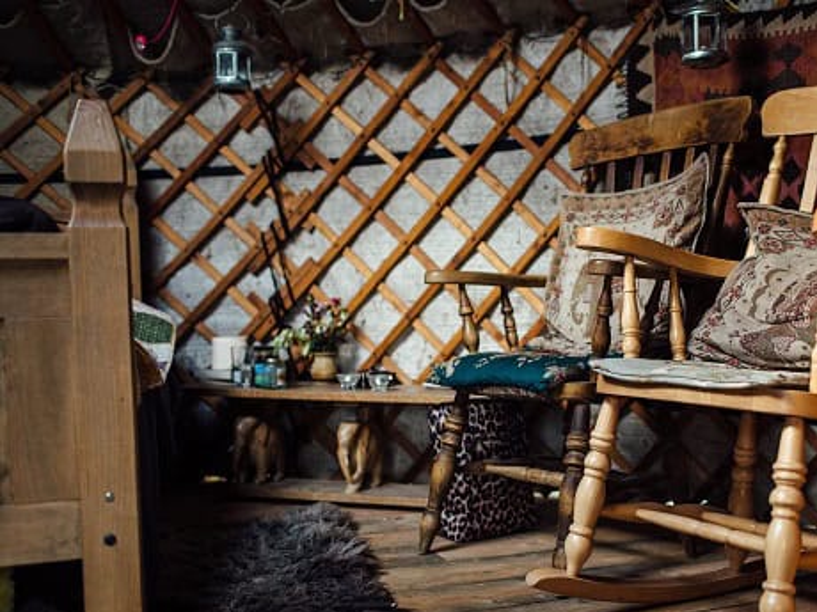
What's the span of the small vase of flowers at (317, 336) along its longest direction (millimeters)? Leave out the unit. 230
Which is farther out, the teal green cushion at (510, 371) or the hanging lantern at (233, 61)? hanging lantern
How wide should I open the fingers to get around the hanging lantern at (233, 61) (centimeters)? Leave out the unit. 9.8
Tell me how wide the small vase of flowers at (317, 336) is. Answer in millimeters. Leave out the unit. 162
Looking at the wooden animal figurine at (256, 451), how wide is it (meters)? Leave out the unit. 0.138
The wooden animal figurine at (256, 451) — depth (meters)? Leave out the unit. 3.886
